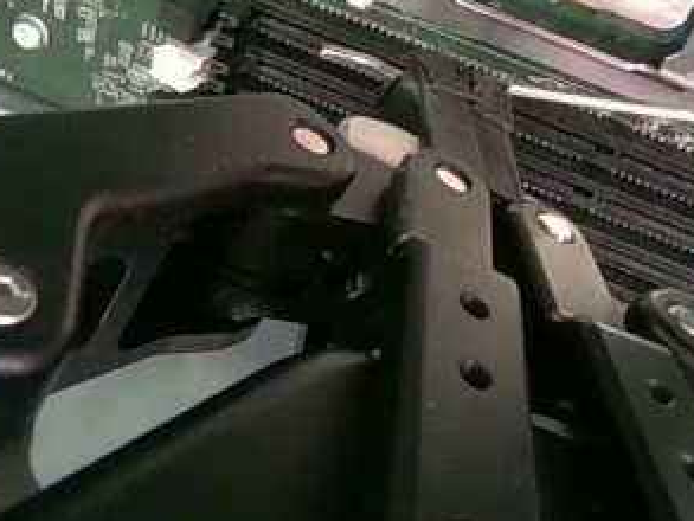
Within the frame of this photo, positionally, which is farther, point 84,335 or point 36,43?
point 36,43

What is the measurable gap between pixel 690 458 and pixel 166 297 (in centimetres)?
5.6

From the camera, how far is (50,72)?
201mm

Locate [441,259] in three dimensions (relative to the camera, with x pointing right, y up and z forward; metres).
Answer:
(0.010, 0.000, 0.097)

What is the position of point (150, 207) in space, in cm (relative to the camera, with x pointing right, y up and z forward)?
(-1.8, 0.5, 8.9)

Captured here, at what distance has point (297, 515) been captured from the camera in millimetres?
71

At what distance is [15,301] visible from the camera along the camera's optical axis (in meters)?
0.071

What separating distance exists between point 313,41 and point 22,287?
10.9cm

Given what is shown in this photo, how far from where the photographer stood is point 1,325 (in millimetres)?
69

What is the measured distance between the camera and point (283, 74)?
0.178 meters

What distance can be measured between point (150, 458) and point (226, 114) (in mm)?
47

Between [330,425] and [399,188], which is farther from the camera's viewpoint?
[399,188]

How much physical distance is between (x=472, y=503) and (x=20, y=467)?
3.3 centimetres

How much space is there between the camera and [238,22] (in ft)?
0.536

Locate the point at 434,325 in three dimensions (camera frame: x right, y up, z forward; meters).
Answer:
(0.008, -0.006, 0.087)

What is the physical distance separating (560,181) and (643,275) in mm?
26

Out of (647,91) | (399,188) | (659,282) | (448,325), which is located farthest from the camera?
(659,282)

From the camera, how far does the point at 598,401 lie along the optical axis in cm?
9.4

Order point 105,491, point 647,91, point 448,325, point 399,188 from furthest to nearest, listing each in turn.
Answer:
point 647,91 > point 399,188 > point 448,325 > point 105,491

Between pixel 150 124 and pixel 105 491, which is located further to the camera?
pixel 150 124

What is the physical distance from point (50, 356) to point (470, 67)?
0.105m

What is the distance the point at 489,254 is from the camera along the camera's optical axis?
0.108m

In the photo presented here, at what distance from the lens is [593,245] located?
182mm
